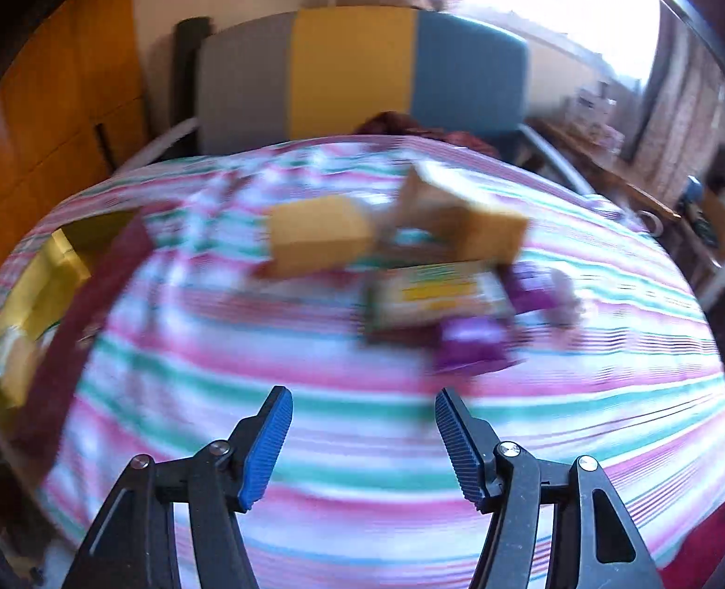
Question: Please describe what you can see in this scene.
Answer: Several small items, including tan blocks, purple objects and a packet with a green and yellow label, are grouped together on a colourful cloth. Behind them is a seat with a grey, yellow and blue back, and bright light comes in at the upper right. Two dark gripper fingers with blue pads reach in from the bottom.

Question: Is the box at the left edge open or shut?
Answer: The box is open at the top.

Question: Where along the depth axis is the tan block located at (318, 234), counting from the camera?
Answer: 213 mm.

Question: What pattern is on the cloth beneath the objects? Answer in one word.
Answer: Stripes

